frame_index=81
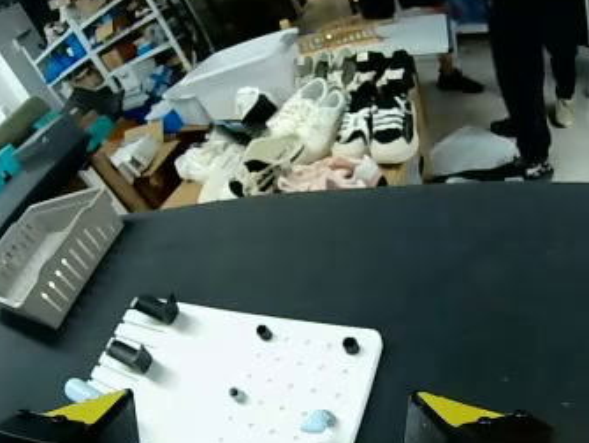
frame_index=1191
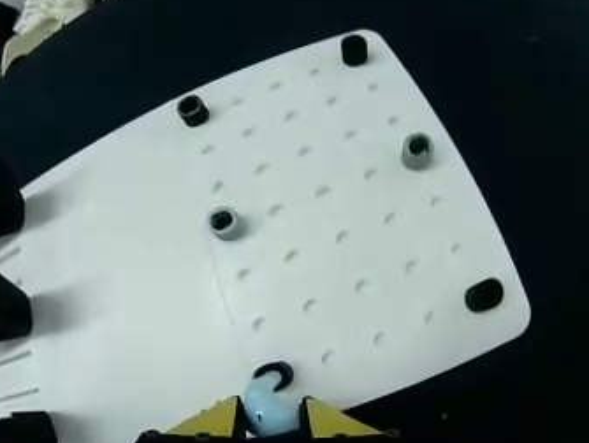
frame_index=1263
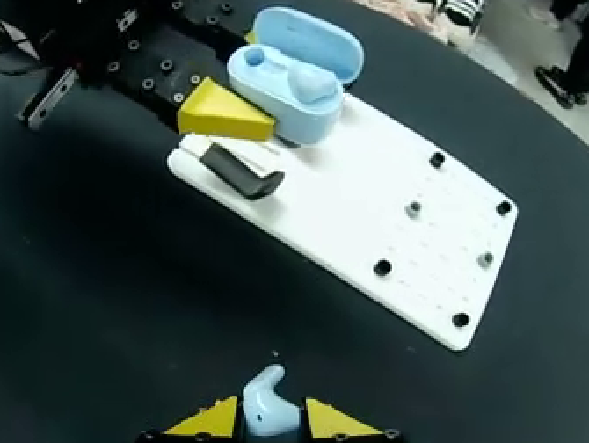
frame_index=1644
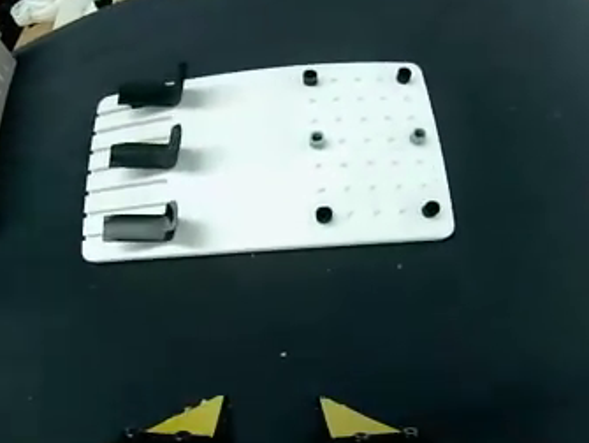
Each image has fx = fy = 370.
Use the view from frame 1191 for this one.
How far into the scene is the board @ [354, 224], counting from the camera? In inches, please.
5.5 inches
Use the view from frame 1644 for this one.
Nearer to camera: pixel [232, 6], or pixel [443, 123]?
pixel [443, 123]
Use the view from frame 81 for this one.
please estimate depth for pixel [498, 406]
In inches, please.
8.1 inches
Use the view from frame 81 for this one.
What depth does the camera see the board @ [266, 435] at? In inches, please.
9.6 inches
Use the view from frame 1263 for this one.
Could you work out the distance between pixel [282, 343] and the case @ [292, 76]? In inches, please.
7.8 inches
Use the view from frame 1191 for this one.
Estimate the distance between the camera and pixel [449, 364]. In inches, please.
4.7 inches
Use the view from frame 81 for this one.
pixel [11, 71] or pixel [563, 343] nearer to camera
pixel [563, 343]
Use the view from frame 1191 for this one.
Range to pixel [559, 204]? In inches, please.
5.4 inches
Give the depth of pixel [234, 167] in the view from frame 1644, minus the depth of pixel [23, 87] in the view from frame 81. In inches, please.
-139.8 inches
